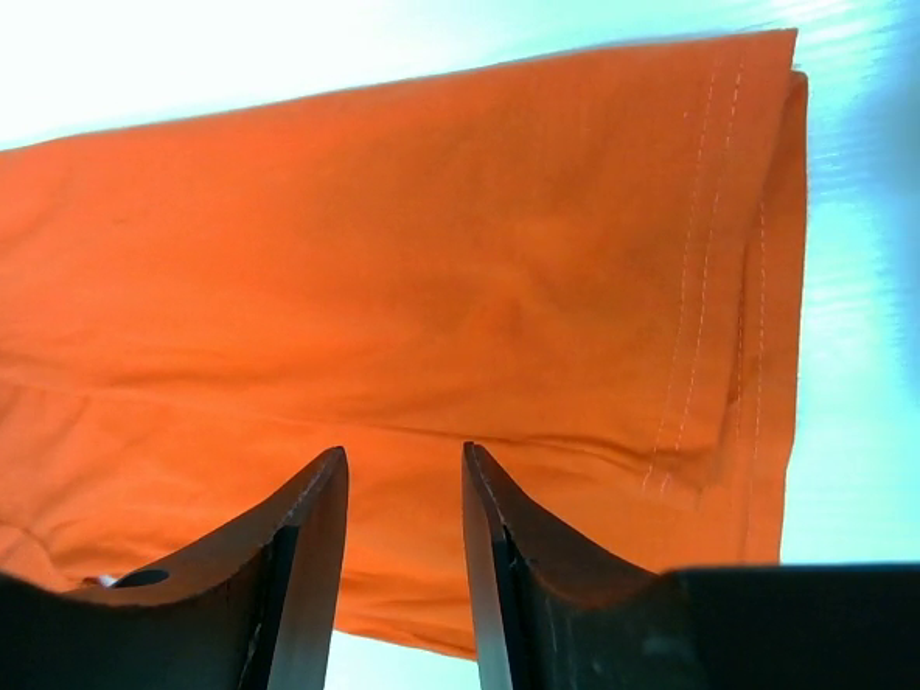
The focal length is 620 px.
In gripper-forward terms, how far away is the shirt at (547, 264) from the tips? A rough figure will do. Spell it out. eight centimetres
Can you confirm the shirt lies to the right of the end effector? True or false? true
